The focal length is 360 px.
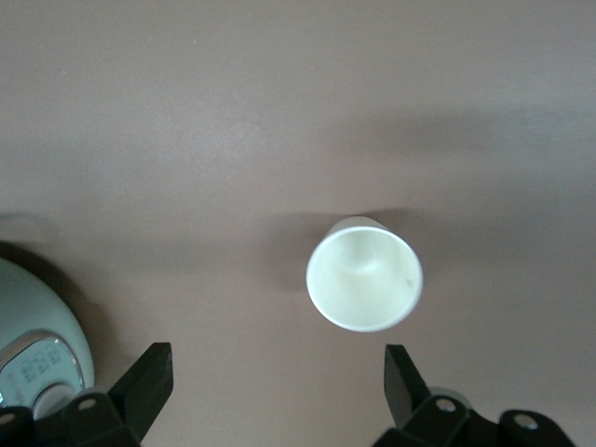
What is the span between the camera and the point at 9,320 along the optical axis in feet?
0.978

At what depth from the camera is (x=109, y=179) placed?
335mm

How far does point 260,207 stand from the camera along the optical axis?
0.328 meters

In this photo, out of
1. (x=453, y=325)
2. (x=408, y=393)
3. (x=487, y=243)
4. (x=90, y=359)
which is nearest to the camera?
(x=408, y=393)

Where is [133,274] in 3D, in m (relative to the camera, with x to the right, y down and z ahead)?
(-0.166, 0.046, 0.356)

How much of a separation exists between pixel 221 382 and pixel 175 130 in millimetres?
256

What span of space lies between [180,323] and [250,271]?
95 millimetres

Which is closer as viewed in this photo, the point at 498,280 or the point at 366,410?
the point at 498,280

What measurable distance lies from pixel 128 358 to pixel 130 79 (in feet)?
0.915

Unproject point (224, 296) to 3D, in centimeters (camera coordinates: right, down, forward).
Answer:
(-7.4, 6.8, 35.3)

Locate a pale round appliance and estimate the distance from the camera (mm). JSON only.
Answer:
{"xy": [33, 339], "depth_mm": 301}

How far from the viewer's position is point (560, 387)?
1.124 feet

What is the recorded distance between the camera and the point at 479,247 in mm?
319

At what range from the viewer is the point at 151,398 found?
13.0cm

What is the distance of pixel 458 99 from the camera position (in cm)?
29.2

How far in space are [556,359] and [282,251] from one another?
0.277 m

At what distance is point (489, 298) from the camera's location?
0.329m

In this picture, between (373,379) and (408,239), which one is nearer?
(408,239)
